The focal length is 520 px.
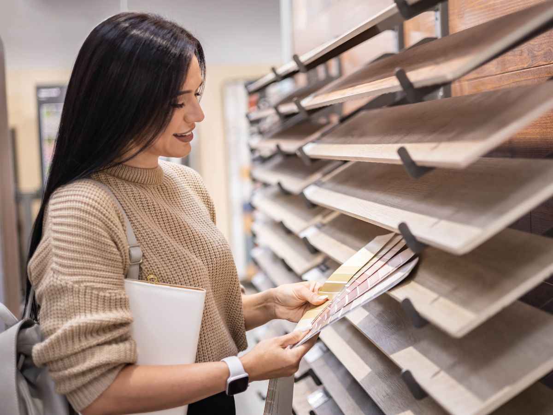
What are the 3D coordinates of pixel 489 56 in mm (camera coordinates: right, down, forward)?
(329, -232, 809)

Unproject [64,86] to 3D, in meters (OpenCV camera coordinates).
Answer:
(-1.92, -1.09, 4.75)

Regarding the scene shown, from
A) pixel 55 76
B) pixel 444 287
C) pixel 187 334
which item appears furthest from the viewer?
pixel 55 76

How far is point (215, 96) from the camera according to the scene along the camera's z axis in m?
5.45

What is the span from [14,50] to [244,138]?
2271mm

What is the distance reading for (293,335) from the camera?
3.76ft

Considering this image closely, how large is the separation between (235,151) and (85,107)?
173 inches

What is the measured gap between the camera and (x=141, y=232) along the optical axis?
116cm

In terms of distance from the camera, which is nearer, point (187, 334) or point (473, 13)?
point (187, 334)

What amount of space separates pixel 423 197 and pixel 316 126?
47.2 inches

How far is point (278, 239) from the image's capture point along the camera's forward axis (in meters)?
2.31

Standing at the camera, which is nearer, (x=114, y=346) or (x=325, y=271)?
(x=114, y=346)

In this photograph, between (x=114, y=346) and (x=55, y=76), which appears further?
(x=55, y=76)

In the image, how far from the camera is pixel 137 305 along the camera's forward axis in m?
1.10

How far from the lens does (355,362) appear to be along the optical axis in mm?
1292

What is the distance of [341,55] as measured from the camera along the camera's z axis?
2.56 meters

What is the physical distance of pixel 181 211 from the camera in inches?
52.2

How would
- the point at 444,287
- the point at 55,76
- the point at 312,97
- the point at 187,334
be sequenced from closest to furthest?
the point at 444,287 < the point at 187,334 < the point at 312,97 < the point at 55,76

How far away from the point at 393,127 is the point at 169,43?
54cm

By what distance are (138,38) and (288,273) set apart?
4.33 ft

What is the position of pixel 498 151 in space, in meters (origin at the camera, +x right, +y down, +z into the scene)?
(0.56, -0.14, 1.33)

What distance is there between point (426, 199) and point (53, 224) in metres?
0.74

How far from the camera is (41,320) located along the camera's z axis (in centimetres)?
102
